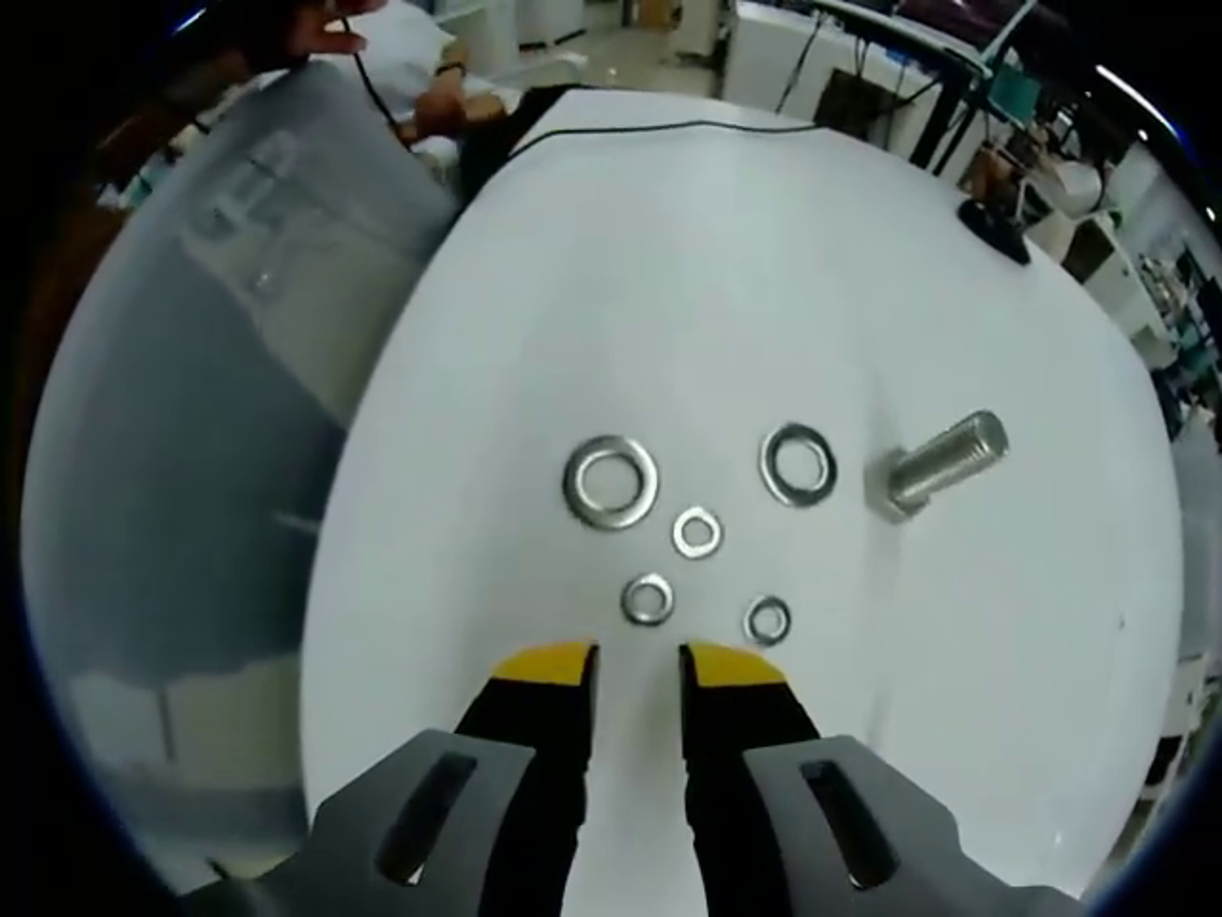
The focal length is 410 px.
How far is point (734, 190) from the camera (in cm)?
21.5
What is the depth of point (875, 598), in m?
0.137
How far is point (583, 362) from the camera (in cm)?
16.9
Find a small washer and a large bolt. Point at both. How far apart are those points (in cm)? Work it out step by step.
Small washer: at (650, 598), depth ≈ 13.9 cm
Large bolt: at (936, 465), depth ≈ 11.2 cm
Offset across the image ≈ 11.1 cm
Depth offset = 13.9 − 11.2 = 2.7 cm
Distance = √(offset across the image² + depth offset²) = √(11.1² + 2.7²) = 11.4 cm
